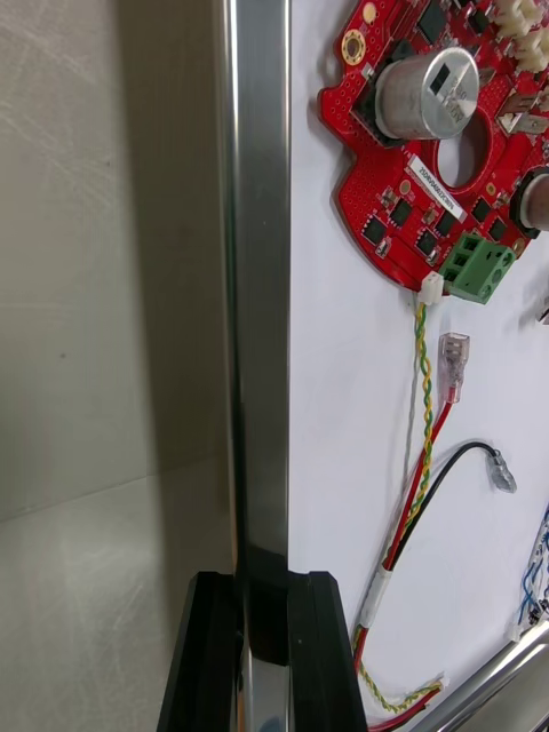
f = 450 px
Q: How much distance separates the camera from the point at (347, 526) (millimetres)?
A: The depth is 148 millimetres.
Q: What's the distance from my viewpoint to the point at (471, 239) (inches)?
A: Close to 5 inches.
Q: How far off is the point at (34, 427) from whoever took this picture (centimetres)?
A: It's 9 centimetres away.
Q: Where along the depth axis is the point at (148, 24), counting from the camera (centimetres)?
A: Somewhere near 8 centimetres.
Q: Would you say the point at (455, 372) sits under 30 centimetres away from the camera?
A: yep
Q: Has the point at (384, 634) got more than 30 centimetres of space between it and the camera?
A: nope
